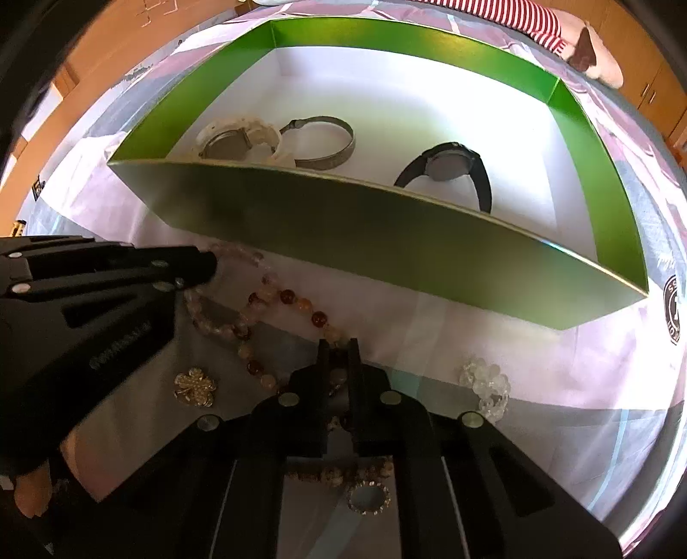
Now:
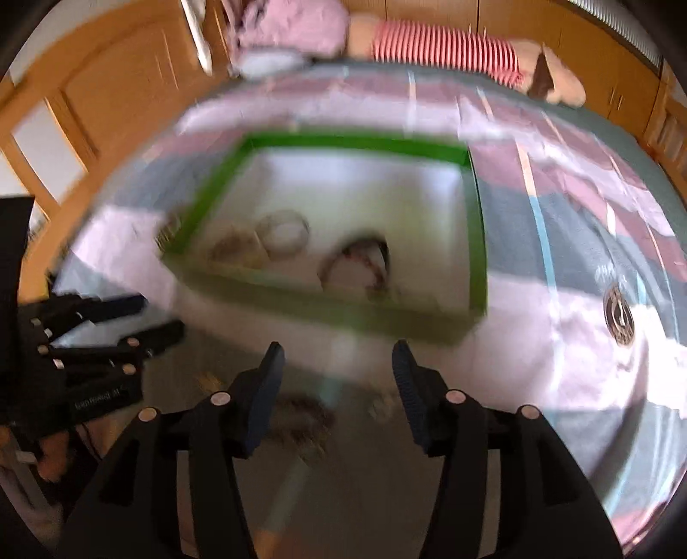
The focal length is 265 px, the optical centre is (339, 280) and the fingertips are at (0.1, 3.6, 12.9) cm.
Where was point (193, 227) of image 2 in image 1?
[176, 129]
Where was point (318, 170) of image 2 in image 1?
[361, 79]
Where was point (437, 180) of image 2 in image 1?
[520, 115]
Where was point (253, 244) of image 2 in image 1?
[270, 143]
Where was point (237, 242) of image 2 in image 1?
[244, 140]
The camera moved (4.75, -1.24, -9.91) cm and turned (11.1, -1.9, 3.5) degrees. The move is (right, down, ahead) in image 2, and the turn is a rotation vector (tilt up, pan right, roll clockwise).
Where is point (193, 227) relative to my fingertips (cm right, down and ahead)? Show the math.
In image 1: (176, 129)
Lens distortion: too large to triangulate
Depth by eye ~ 24.4 cm
Right of the camera ~ -15.4 cm
Down from the camera ~ -5.6 cm
Offset = (right, down, depth) - fingertips = (-15.4, -5.6, 24.4) - (0.1, 3.6, 12.9) = (-15.5, -9.2, 11.5) cm
Between the fingers? no
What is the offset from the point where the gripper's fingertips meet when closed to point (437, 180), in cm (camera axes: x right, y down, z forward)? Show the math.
In image 1: (520, 115)
Lens distortion: too large to triangulate
Depth by eye ~ 28.9 cm
Right of the camera ~ 11.9 cm
Down from the camera ~ -12.1 cm
Offset = (right, down, depth) - fingertips = (11.9, -12.1, 28.9) - (0.1, 3.6, 12.9) = (11.8, -15.7, 16.0) cm
Between the fingers? no
